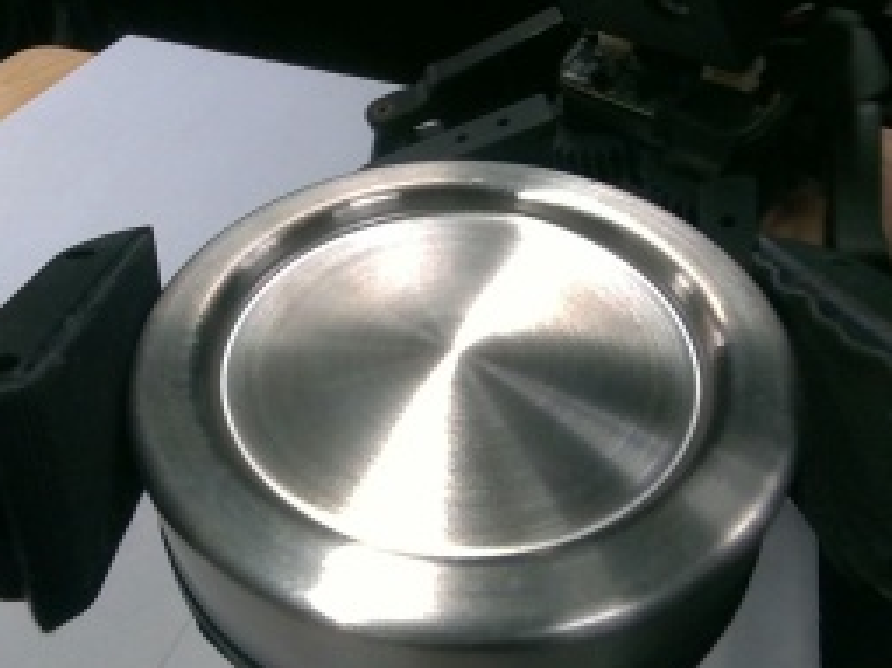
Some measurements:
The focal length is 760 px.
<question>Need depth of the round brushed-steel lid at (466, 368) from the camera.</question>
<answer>9.0 cm.</answer>
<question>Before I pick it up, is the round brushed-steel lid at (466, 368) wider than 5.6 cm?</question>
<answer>Yes.</answer>
